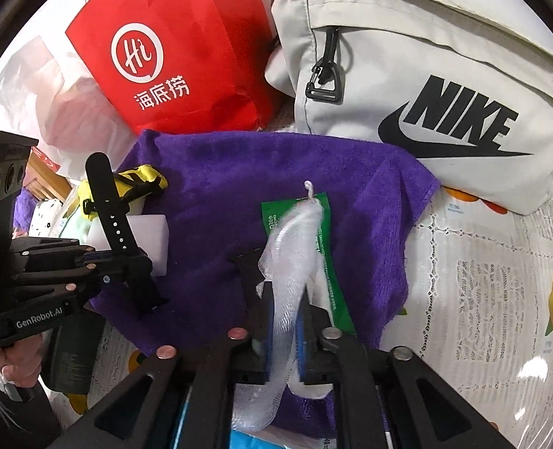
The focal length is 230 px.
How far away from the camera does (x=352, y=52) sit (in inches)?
5.00

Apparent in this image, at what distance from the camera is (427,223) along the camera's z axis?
0.158m

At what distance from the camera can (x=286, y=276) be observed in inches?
4.38

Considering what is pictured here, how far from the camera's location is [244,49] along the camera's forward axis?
18.1 cm

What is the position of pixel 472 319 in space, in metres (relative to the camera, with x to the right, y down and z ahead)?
(0.141, 0.068, 0.110)

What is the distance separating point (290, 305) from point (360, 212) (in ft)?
0.290

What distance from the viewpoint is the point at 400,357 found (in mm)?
60

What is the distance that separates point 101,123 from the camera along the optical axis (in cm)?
26.8

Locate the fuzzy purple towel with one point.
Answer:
[224,184]

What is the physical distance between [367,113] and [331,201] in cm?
7.7

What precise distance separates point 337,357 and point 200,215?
7.25 inches

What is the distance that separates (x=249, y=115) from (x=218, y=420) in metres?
0.263

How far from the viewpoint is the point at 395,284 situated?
11.6cm

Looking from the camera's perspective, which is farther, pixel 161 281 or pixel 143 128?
pixel 143 128

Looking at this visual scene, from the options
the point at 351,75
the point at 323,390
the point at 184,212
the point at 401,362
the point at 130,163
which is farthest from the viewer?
the point at 130,163

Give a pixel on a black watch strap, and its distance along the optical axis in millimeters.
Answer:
[107, 207], 130 millimeters

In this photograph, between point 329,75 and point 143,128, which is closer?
point 329,75

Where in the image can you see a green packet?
(327, 274)

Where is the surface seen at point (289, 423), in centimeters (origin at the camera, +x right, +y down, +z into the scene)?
(0.6, 10.5, 8.7)

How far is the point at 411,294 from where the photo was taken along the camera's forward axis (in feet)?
0.444
